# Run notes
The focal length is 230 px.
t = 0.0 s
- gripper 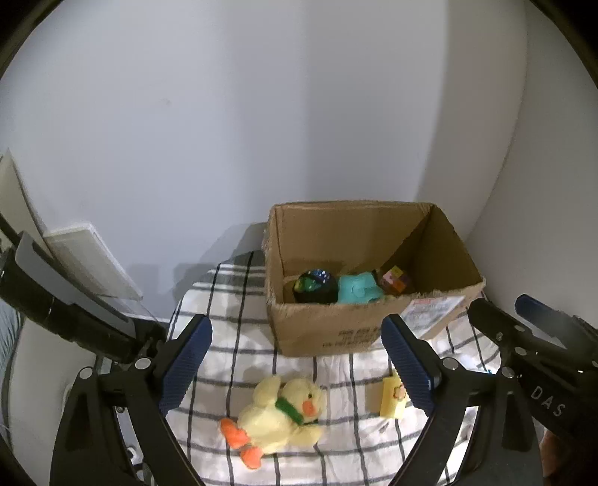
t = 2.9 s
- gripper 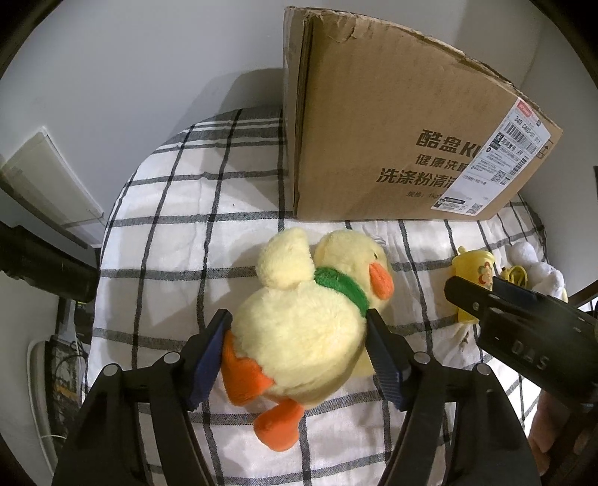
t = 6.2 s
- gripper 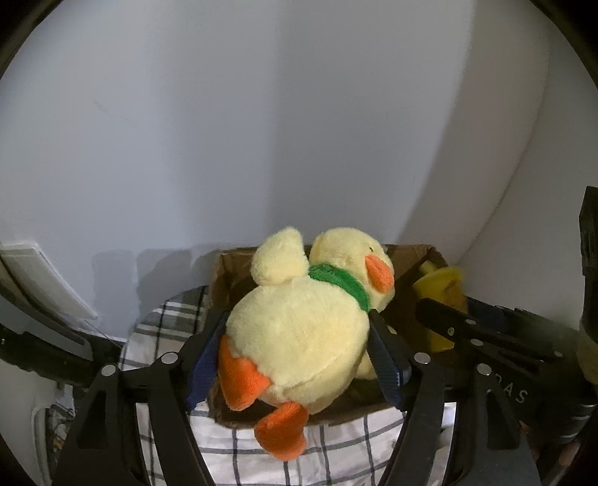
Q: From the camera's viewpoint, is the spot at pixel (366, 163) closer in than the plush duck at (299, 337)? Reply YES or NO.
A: NO
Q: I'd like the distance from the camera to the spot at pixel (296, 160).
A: Looks like 21.3 cm.
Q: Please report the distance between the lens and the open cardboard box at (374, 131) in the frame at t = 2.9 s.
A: Maybe 10.1 cm.
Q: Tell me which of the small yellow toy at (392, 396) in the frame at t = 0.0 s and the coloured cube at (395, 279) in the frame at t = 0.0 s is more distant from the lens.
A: The coloured cube is further.
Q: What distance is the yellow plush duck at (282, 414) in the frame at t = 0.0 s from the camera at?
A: The depth is 20.2 cm.
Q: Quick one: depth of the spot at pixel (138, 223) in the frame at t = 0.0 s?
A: 35.1 cm from the camera.
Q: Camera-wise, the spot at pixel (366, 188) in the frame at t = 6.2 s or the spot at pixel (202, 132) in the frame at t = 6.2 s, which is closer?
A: Looks like the spot at pixel (202, 132) in the frame at t = 6.2 s.
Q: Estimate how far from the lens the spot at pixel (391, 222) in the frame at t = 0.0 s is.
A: Approximately 29.1 cm.
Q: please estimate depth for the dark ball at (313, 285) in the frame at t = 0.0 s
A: Looks like 29.8 cm.
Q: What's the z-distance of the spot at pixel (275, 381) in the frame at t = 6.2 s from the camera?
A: Somewhere near 8.1 cm.
